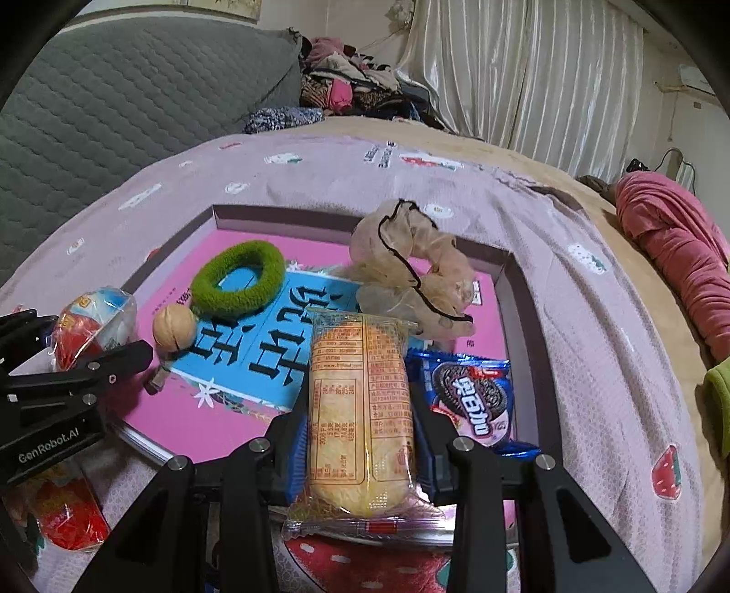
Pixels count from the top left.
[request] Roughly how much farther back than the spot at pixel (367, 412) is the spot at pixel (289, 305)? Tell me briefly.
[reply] About 4.0 inches.
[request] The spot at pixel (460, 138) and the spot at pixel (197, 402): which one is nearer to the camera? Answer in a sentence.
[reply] The spot at pixel (197, 402) is nearer the lens.
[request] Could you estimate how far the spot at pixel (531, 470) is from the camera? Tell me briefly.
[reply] Approximately 2.4 inches.
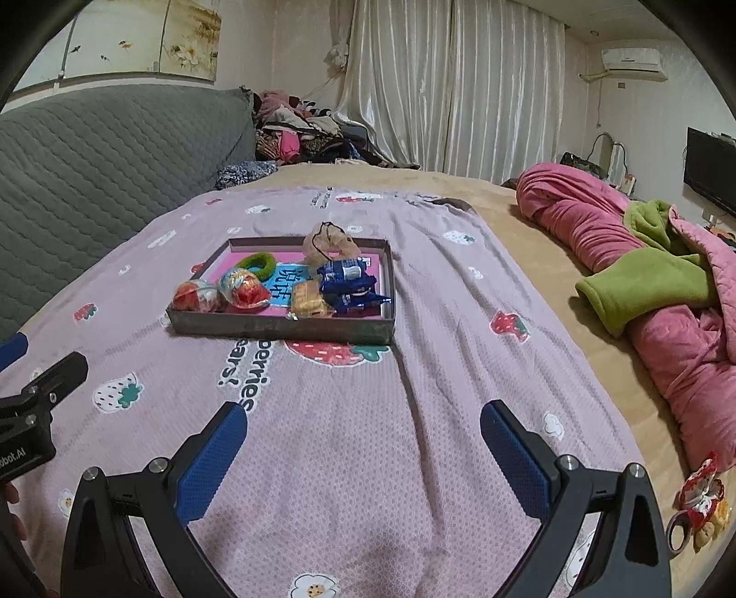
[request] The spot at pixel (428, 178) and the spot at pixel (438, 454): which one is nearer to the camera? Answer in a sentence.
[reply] The spot at pixel (438, 454) is nearer the lens.
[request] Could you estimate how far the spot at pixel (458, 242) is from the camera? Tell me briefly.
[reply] Approximately 22.0 inches.
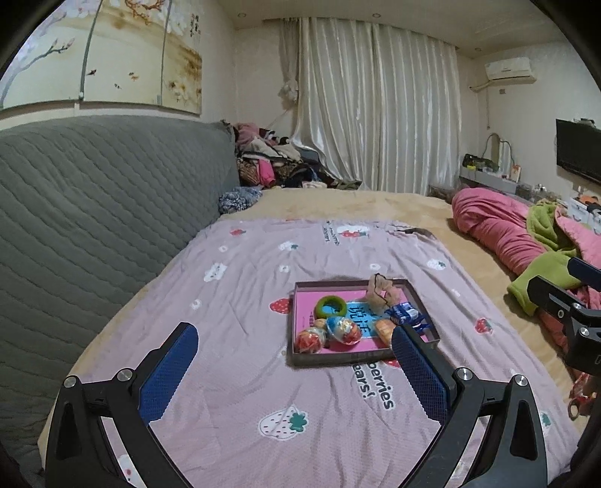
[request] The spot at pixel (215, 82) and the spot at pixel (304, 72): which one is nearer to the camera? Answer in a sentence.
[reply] The spot at pixel (215, 82) is nearer the lens.
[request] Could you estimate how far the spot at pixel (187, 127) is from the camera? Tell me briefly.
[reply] Approximately 40.8 inches.
